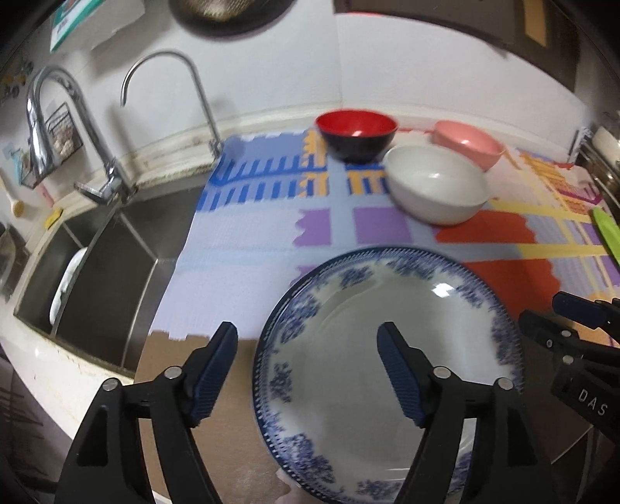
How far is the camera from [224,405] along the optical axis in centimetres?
14.7

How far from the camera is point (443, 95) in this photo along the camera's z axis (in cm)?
31.0

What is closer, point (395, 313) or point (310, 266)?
point (395, 313)

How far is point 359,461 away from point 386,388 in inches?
2.21

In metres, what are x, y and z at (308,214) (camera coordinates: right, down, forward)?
(0.001, -0.054, 0.259)

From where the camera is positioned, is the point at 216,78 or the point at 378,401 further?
the point at 216,78

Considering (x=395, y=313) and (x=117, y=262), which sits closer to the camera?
(x=395, y=313)

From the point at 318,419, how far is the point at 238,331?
0.094 metres

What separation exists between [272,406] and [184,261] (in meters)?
0.188

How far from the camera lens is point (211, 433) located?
13.3 cm

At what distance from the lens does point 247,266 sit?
0.737 feet

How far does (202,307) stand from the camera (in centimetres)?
20.4

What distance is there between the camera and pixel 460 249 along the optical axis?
207mm

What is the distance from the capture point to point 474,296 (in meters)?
0.164

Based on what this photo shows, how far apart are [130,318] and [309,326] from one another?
469 mm

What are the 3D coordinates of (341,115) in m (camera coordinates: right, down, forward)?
(0.053, -0.227, 0.313)

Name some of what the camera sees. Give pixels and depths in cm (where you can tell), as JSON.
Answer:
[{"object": "blue-and-white floral plate", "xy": [348, 362], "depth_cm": 15.8}, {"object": "red-and-black bowl", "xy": [357, 134]}, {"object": "white bowl", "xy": [436, 190], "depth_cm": 25.8}, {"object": "steel sink", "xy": [101, 268]}, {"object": "pink bowl", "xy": [467, 144]}]

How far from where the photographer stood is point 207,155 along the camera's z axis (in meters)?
0.405
